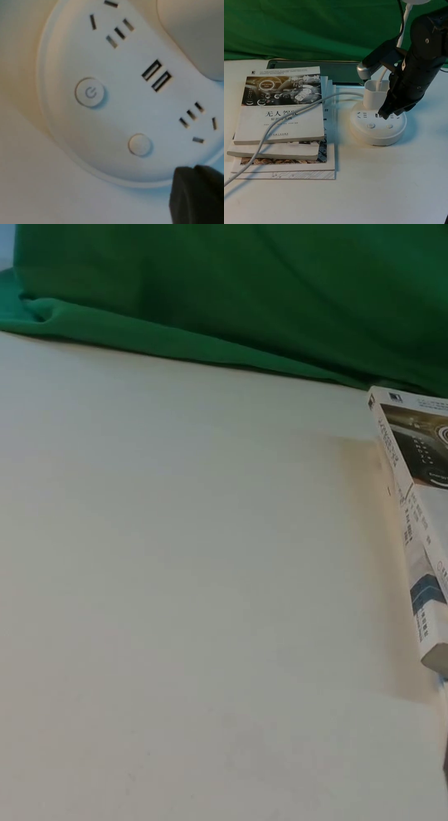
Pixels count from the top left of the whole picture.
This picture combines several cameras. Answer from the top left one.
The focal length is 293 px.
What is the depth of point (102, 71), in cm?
15.6
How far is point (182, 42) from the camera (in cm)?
15.5
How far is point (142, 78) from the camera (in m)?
0.16
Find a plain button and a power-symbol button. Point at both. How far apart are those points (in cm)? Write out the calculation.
Plain button: at (140, 144), depth ≈ 16.3 cm
Power-symbol button: at (90, 93), depth ≈ 15.5 cm
Gap in the image plane ≈ 3.9 cm
Depth gap = 16.3 − 15.5 = 0.8 cm
Distance = √(gap in the image plane² + depth gap²) = √(3.9² + 0.8²) = 4.0 cm
